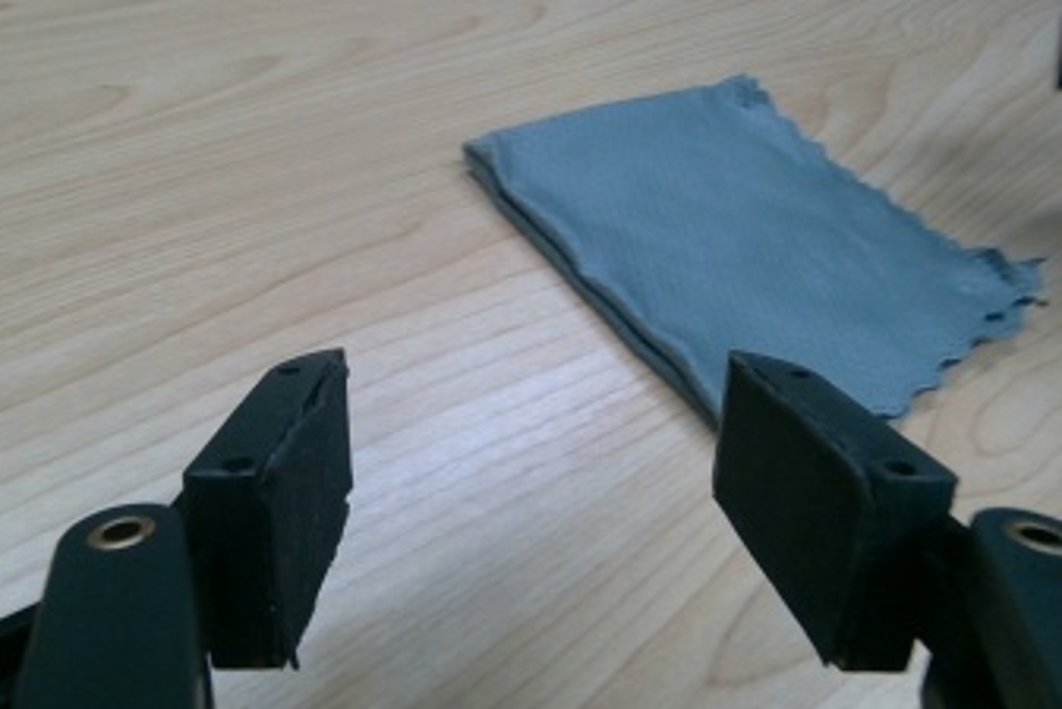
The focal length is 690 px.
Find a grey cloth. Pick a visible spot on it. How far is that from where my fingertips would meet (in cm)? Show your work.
Where the fingertips would meet: at (528, 408), depth ≈ 11.4 cm
Grey cloth: at (723, 241), depth ≈ 20.2 cm
Ahead = object depth − fingertip depth = 20.2 − 11.4 = 8.8 cm
Right of the fingertips ≈ 6.5 cm
Down from the fingertips ≈ -4.4 cm
Straight-line distance = √(ahead² + right² + down²) = √(8.8² + 6.5² + (-4.4)²) = 11.8 cm
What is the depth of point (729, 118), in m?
0.247
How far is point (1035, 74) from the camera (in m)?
0.312
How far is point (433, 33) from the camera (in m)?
0.259
